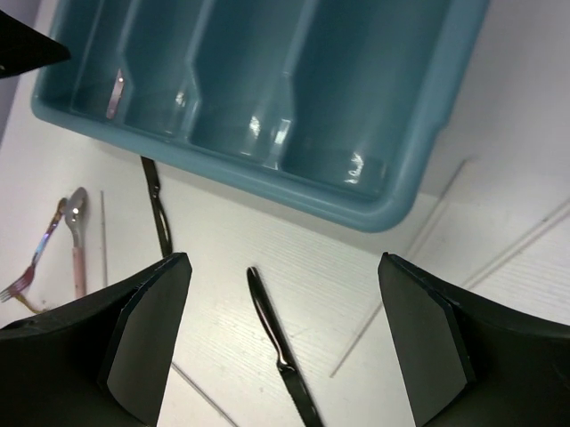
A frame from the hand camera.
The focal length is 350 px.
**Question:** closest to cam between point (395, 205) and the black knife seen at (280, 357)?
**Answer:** Looks like point (395, 205).

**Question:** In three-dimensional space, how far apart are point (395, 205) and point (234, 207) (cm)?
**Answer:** 21.8 cm or so.

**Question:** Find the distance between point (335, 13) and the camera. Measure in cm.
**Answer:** Estimated at 31.5 cm.

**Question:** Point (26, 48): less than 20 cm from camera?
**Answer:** No

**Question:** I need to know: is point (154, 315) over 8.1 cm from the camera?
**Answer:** Yes

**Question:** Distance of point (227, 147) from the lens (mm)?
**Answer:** It's about 396 mm away.

